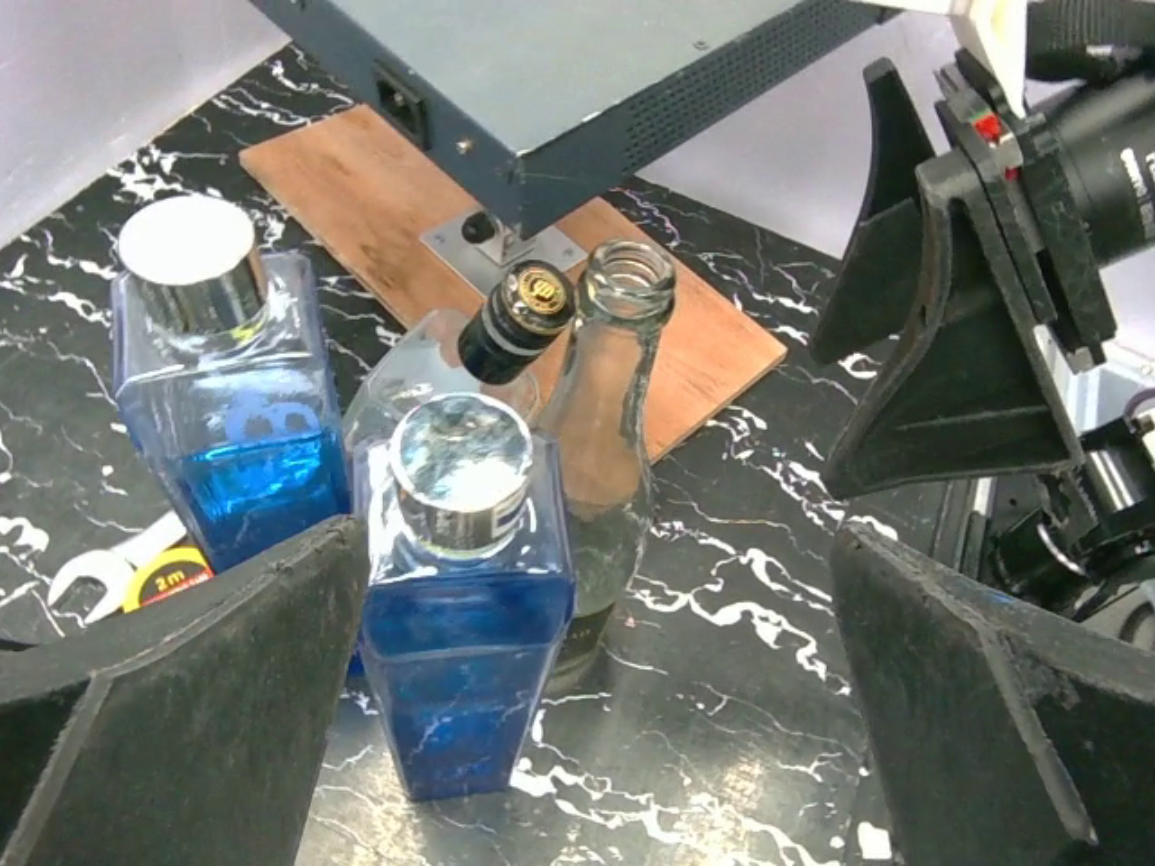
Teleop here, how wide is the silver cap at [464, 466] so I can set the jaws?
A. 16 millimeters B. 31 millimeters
B.
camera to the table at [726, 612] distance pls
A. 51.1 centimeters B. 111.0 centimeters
A.
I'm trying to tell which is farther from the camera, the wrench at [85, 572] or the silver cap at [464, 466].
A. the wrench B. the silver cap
A.
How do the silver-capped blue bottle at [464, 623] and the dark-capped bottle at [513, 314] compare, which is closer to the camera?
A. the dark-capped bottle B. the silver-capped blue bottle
B.
